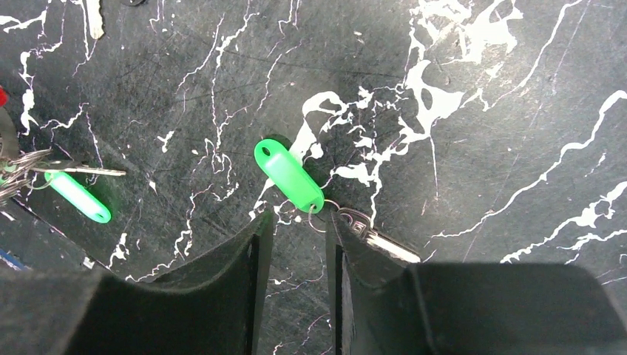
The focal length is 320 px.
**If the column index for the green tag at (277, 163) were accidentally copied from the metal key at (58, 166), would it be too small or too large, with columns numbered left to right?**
too small

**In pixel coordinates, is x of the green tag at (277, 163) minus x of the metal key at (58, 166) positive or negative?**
positive

